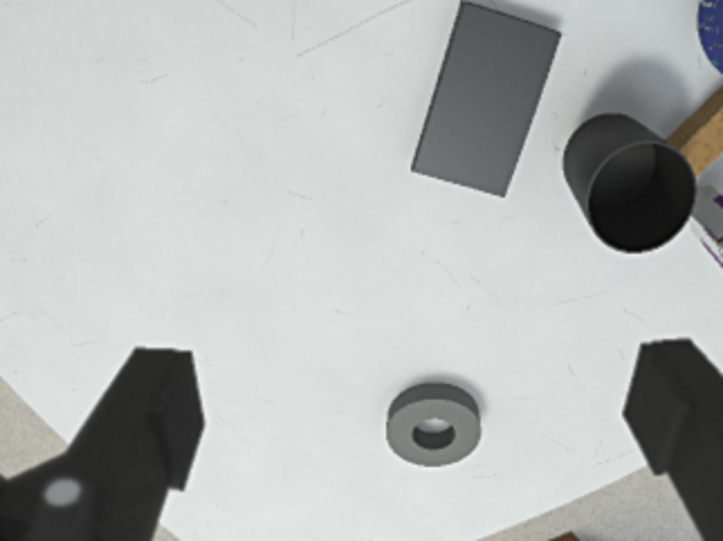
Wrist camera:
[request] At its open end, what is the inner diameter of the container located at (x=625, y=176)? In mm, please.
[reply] 60
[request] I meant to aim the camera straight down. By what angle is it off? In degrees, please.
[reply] 29
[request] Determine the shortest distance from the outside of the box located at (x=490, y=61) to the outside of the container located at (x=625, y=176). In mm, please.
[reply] 28
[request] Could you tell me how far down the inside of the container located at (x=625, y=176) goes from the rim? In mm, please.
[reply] 57
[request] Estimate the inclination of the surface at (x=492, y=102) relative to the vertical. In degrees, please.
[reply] 90
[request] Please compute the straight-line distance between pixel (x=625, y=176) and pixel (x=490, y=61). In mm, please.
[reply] 111
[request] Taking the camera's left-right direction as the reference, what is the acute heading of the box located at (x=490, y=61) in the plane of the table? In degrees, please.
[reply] 76
